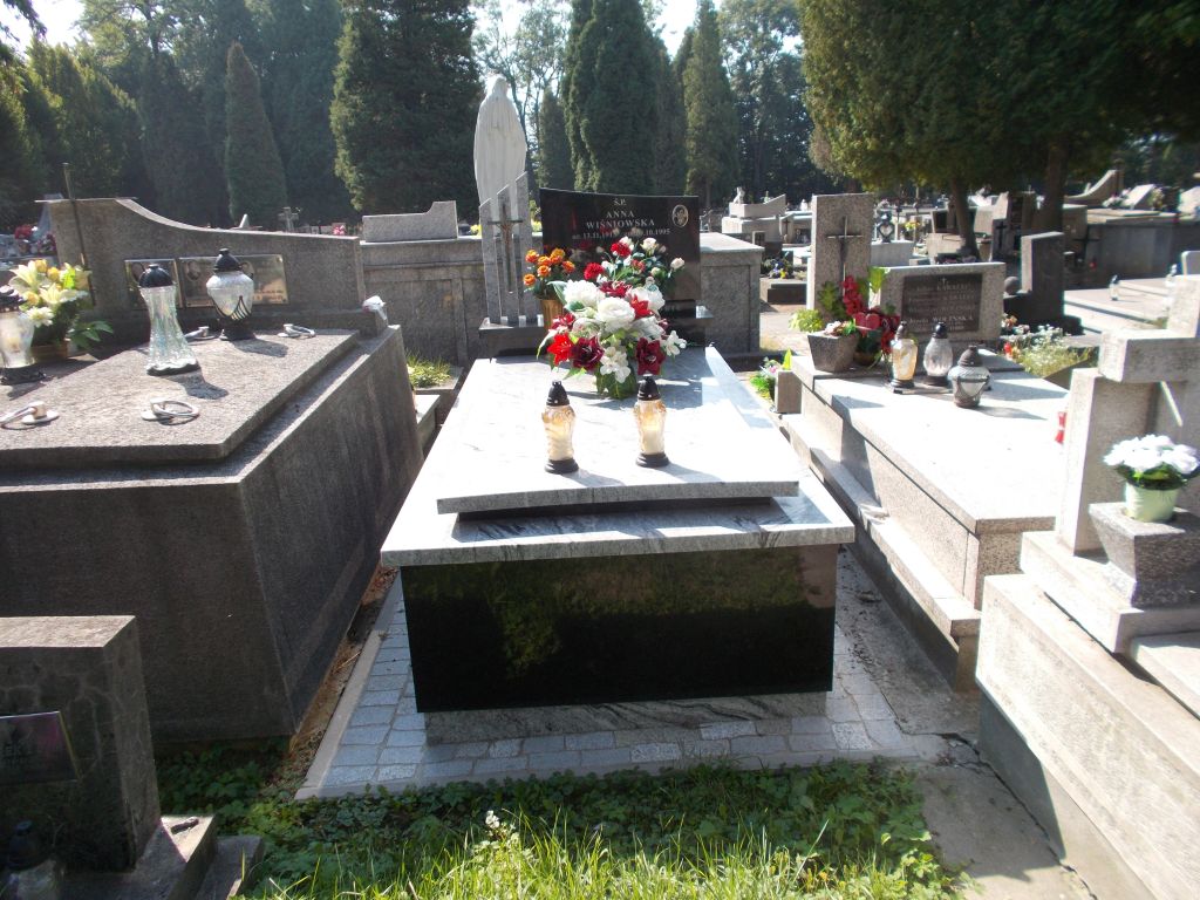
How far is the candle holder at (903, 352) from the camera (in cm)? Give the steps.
Endpoints: (904, 321), (900, 392)
Real size ~ 31.8 cm
Apparent size = sqrt((904 - 900)**2 + (392 - 321)**2) = 71 px
Focal length ~ 900 px
Distance from the camera = focal length * real size / apparent size = 900 * 31.8 / 71 = 403.1 cm
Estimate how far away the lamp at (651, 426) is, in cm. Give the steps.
Endpoints: (648, 373), (652, 468)
Real size ~ 25.2 cm
Apparent size = sqrt((652 - 648)**2 + (468 - 373)**2) = 95 px
Distance from the camera = focal length * real size / apparent size = 900 * 25.2 / 95 = 238.7 cm
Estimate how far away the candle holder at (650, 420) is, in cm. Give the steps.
Endpoints: (648, 373), (652, 468)
Real size ~ 25.2 cm
Apparent size = sqrt((652 - 648)**2 + (468 - 373)**2) = 95 px
Distance from the camera = focal length * real size / apparent size = 900 * 25.2 / 95 = 238.7 cm
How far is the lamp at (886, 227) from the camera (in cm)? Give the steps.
Endpoints: (885, 207), (885, 243)
Real size ~ 31.0 cm
Apparent size = 243 - 207 = 36 px
Distance from the camera = focal length * real size / apparent size = 900 * 31.0 / 36 = 775.0 cm
